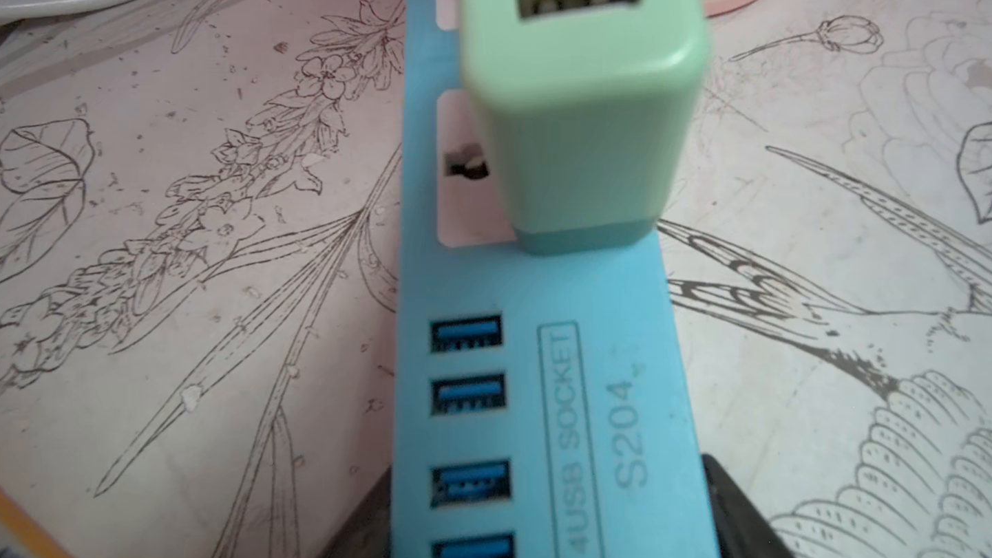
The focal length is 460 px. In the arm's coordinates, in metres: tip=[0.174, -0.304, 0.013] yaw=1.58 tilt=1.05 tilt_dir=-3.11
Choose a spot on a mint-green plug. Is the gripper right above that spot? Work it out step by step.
Mint-green plug: at (577, 48)
Where the gripper would land: (559, 478)
Error right in the image ~ 0.005 m
Error up in the image ~ 0.028 m
Image right, in the arm's axes = (cos(yaw), sin(yaw)) = (cos(1.58), sin(1.58)) = (-0.009, 1.000)
Image up, in the arm's axes = (-sin(yaw), cos(yaw)) = (-1.000, -0.009)
Move = error right * image right + error up * image up = 0.005 * (-0.009, 1.000) + 0.028 * (-1.000, -0.009) = (-0.028, 0.005) m
Goal = tip + move = (0.174, -0.304) + (-0.028, 0.005) = (0.146, -0.299) m
Distance to move = sqrt((-0.028)**2 + 0.005**2) = 0.028 m
Lined up (within 0.02 m)? 0.028 >= 0.02, so no
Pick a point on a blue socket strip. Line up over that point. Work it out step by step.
Blue socket strip: at (540, 384)
Where the gripper would land: (559, 478)
Error right in the image ~ -0.001 m
Error up in the image ~ 0.008 m
Image right, in the arm's axes = (cos(yaw), sin(yaw)) = (cos(1.58), sin(1.58)) = (-0.009, 1.000)
Image up, in the arm's axes = (-sin(yaw), cos(yaw)) = (-1.000, -0.009)
Move = error right * image right + error up * image up = -0.001 * (-0.009, 1.000) + 0.008 * (-1.000, -0.009) = (-0.008, -0.001) m
Goal = tip + move = (0.174, -0.304) + (-0.008, -0.001) = (0.166, -0.305) m
Distance to move = sqrt((-0.008)**2 + (-0.001)**2) = 0.008 m
Lined up before the move (within 0.02 m)? 0.008 < 0.02, so yes
